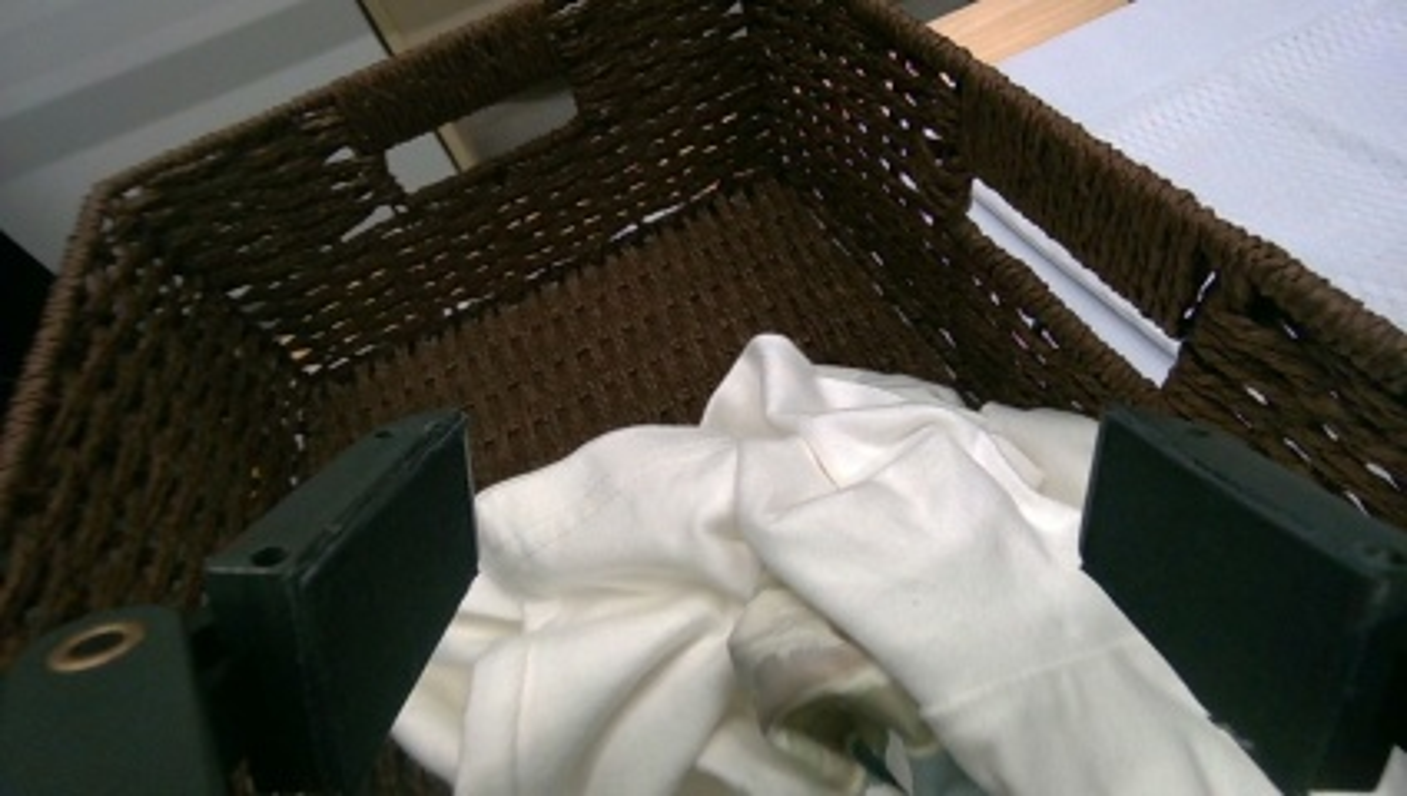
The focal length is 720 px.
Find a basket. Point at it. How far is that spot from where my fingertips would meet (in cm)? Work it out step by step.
Where the fingertips would meet: pixel (765, 446), depth ≈ 11.4 cm
Basket: pixel (549, 266), depth ≈ 33.8 cm
Ahead = object depth − fingertip depth = 33.8 − 11.4 = 22.4 cm
Right of the fingertips ≈ -8.2 cm
Down from the fingertips ≈ -6.9 cm
Distance = √(ahead² + right² + down²) = √(22.4² + (-8.2)² + (-6.9)²) = 24.8 cm
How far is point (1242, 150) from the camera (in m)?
0.302
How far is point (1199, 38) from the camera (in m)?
0.352
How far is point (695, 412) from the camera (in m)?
0.282
